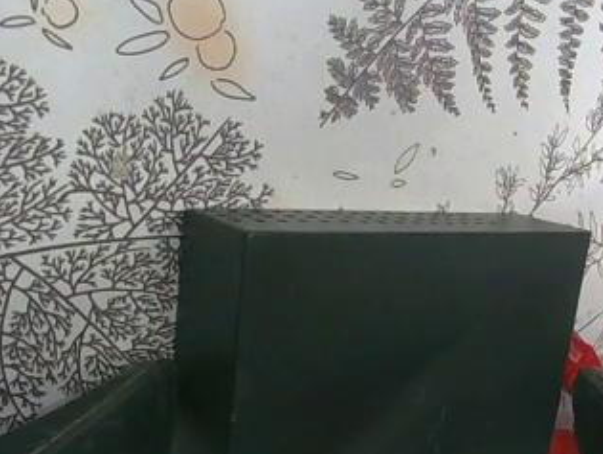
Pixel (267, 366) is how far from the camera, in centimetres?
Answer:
13.6 cm, roughly.
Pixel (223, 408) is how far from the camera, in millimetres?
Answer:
Depth: 137 mm.
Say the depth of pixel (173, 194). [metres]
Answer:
It's 0.148 m away.
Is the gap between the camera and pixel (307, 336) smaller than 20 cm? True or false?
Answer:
true
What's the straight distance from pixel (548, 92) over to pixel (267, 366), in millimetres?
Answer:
I'd say 116 mm.
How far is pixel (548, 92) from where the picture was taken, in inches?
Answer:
7.9 in, roughly.
